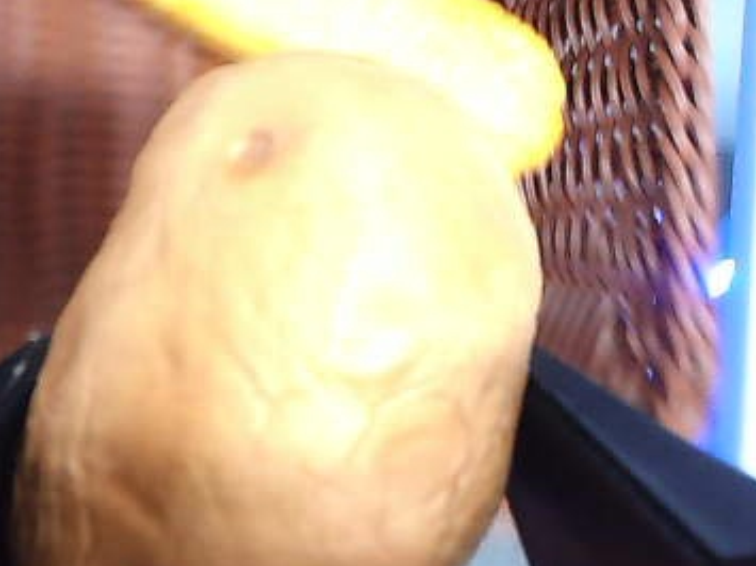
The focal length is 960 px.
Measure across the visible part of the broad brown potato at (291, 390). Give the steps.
True size: about 5.0 cm
Opposite edges: (52, 344), (514, 433)
Size in the image = sqrt((514 - 52)^2 + (433 - 344)^2) = 470 px
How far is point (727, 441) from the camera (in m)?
0.298
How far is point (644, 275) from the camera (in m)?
0.242
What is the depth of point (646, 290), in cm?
24.1
